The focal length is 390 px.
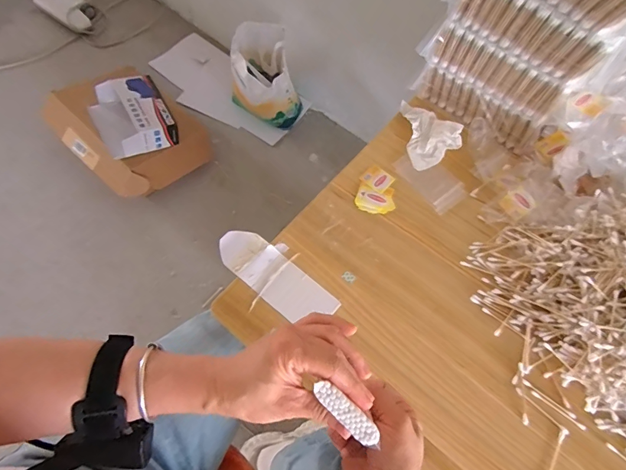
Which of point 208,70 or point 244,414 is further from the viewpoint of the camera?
point 208,70

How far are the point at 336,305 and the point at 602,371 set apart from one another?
0.34 m

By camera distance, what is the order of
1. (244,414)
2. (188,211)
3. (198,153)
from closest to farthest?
(244,414) → (188,211) → (198,153)

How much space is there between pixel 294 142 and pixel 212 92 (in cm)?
84.1

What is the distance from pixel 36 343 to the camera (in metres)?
0.30

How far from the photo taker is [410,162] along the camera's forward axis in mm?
668

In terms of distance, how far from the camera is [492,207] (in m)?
0.62

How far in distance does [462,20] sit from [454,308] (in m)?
0.44

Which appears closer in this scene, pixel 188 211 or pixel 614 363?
pixel 614 363

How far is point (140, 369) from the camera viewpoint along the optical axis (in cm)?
30.6

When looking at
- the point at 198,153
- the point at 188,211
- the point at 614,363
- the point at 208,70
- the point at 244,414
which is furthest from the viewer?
the point at 208,70

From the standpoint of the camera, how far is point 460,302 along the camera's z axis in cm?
56.7

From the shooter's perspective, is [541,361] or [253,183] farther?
[253,183]

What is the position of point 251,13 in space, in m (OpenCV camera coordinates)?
(-0.386, -1.378, 2.429)

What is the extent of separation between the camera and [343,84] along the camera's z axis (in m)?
1.60

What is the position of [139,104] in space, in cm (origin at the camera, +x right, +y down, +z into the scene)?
(-64.0, -47.9, 143.2)

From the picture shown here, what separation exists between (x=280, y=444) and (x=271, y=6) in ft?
7.90

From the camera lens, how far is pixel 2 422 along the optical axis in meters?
0.27

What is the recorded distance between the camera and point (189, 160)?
56.13 inches

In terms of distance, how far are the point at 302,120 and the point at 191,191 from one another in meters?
0.58

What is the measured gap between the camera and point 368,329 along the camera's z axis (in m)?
0.54

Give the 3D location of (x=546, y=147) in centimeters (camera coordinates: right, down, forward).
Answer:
(39.3, -14.7, 66.2)

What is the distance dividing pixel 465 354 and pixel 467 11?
49.9 centimetres
